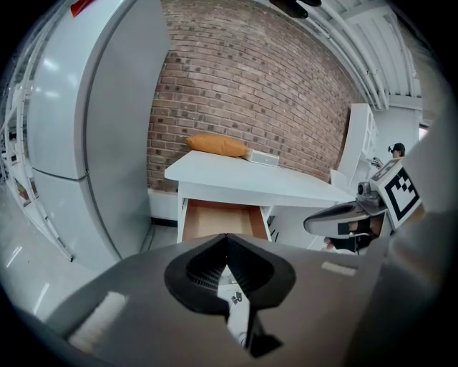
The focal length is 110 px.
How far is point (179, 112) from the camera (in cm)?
63.8
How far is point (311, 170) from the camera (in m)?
1.088
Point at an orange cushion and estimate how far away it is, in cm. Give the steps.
Pixel: (210, 143)
Edges: (187, 138), (247, 149)
Span in the image = √((247 - 187)² + (149 - 138)²) = 61 px
Real span ≈ 36.2 cm
Distance from the camera = focal length · real span / span in the image = 110 · 36.2 / 61 = 65.3 cm
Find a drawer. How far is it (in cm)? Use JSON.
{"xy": [205, 218], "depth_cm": 42.4}
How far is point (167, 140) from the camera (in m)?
0.696
